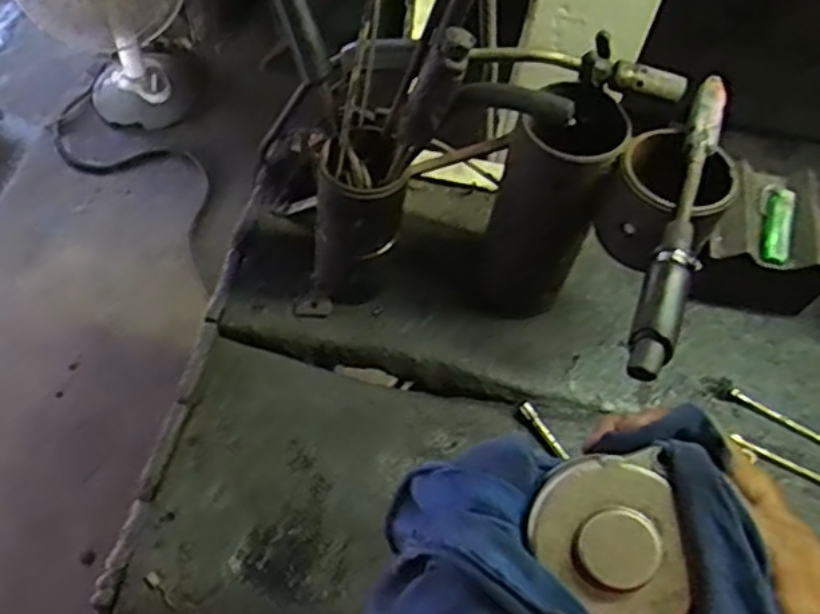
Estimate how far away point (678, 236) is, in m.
0.549
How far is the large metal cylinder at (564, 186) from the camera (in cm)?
74.6
